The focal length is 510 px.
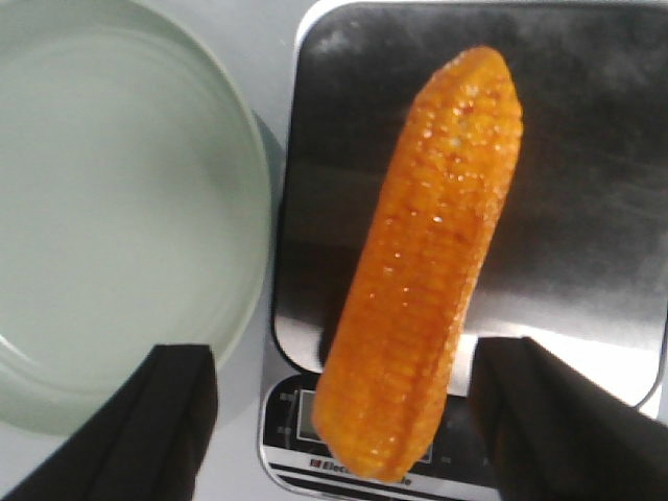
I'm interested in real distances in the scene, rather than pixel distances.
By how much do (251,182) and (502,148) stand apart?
10.4cm

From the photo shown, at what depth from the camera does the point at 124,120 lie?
23.5 centimetres

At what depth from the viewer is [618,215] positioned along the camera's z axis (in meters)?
0.169

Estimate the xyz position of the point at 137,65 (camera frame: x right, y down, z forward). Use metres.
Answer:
(-0.086, -0.077, 0.230)

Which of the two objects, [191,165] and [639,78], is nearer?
[639,78]

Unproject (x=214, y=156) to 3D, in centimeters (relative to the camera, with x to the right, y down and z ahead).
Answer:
(-5.1, -3.6, 22.5)

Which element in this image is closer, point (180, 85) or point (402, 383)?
point (402, 383)

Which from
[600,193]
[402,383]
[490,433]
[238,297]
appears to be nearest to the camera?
[490,433]

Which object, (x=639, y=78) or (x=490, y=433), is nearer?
(x=490, y=433)

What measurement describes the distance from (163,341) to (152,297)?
0.021 metres

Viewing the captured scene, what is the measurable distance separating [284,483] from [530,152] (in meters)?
0.161

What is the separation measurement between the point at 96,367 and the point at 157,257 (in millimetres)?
61

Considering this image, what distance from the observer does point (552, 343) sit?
0.576 feet

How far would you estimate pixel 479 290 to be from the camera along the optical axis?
0.179 metres

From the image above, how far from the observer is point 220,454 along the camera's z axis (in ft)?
0.796

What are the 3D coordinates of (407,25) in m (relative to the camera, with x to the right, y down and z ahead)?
(0.026, -0.074, 0.179)

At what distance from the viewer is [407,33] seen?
0.179 metres

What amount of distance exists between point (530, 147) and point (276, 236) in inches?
3.83

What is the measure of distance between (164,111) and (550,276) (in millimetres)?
173

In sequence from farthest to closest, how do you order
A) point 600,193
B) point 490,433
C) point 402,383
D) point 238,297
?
point 238,297, point 600,193, point 402,383, point 490,433

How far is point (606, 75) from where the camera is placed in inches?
6.59

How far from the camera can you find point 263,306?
21.8 centimetres

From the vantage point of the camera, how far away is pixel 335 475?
0.686 feet
